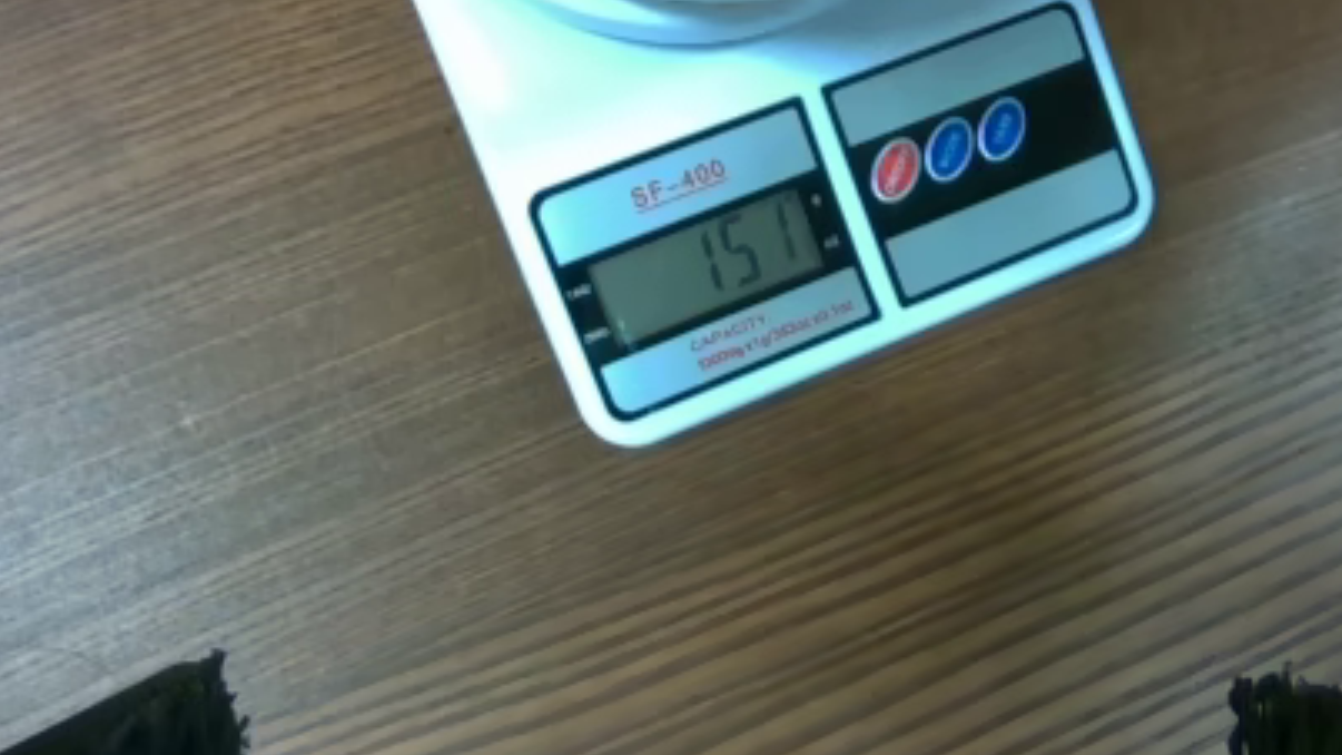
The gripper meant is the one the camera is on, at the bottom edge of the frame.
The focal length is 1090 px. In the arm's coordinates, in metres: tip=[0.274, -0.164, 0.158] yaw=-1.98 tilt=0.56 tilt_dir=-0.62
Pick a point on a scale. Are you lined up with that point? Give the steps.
Scale: at (983, 208)
Going straight down, the gripper lands at: (669, 550)
Gap right in the picture ≈ 0.073 m
Gap up in the picture ≈ 0.083 m
Picture right, in the arm's axes = (cos(yaw), sin(yaw)) = (cos(-1.98), sin(-1.98)) = (-0.398, -0.917)
Picture up, in the arm's axes = (-sin(yaw), cos(yaw)) = (0.917, -0.398)
Move = gap right × picture right + gap up × picture up = 0.073 × (-0.398, -0.917) + 0.083 × (0.917, -0.398) = (0.047, -0.100) m
New position = tip + move = (0.274, -0.164) + (0.047, -0.100) = (0.321, -0.264) m
Length of the move = √(0.047² + (-0.100)²) = 0.110 m
Lined up (within 0.02 m)? 0.110 ≥ 0.02, so no
